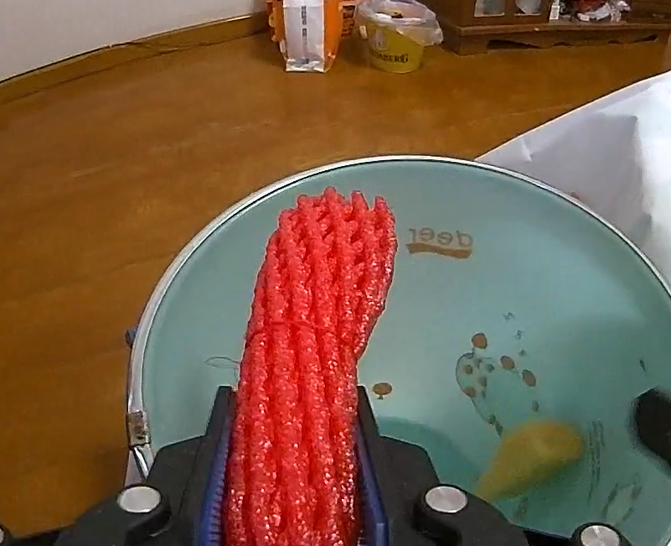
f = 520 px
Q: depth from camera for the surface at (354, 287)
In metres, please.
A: Close to 0.128 metres.
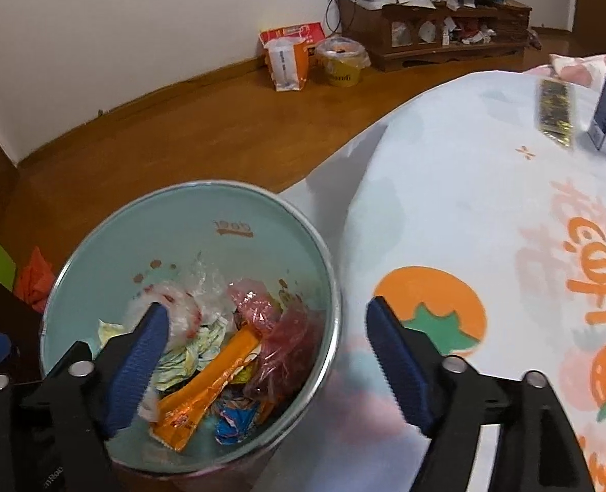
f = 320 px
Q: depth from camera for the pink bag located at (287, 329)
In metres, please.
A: Close to 0.260 metres.
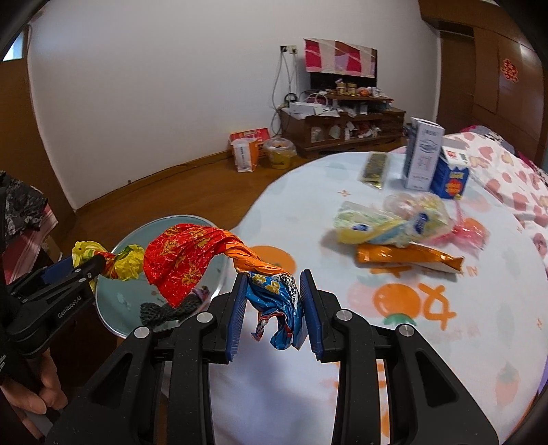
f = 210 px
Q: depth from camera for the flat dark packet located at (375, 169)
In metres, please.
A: Close to 0.354 metres.
